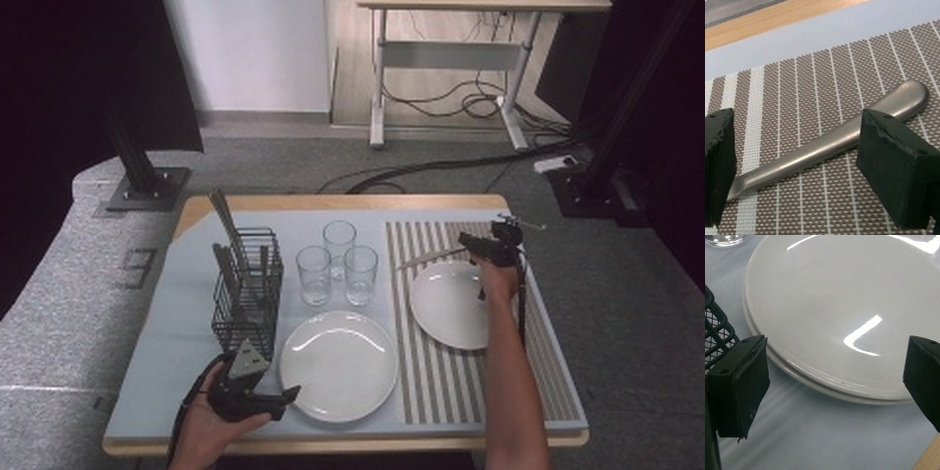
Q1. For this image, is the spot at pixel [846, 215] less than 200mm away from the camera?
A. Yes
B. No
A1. A.

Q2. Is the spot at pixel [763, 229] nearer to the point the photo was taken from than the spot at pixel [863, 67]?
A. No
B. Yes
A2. B.

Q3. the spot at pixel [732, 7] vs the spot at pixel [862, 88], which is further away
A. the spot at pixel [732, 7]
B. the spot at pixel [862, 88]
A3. A.

